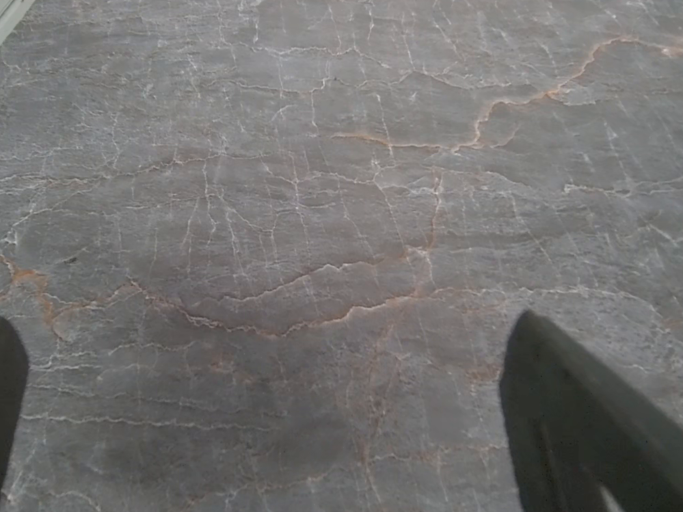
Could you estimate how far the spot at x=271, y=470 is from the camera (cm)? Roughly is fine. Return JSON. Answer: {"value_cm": 18}
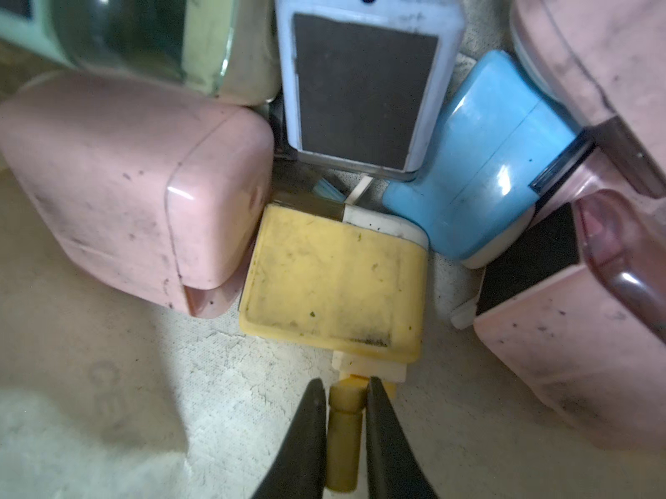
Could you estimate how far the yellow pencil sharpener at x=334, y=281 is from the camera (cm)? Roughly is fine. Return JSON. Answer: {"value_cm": 10}
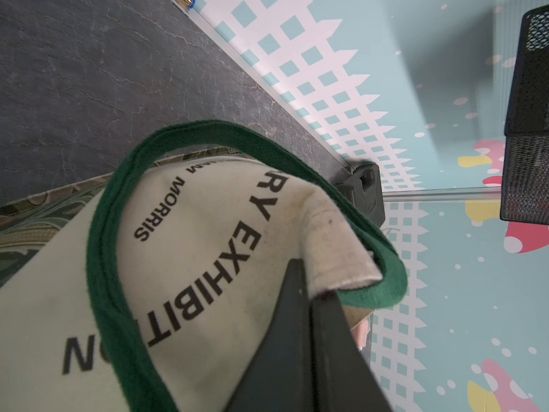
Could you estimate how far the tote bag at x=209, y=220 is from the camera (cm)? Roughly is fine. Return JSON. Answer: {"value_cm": 12}
